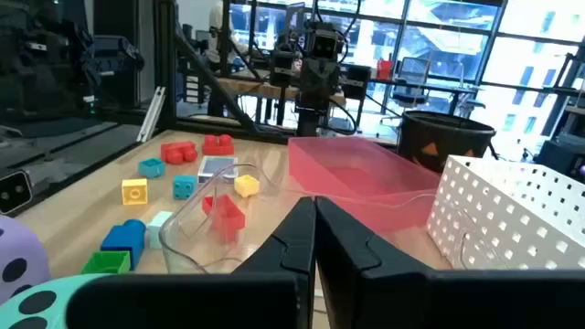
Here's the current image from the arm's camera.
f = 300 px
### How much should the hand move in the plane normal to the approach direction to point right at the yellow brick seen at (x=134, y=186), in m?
left: 0.231, down: 0.122

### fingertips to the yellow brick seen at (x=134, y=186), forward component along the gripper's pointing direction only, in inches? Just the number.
11.2

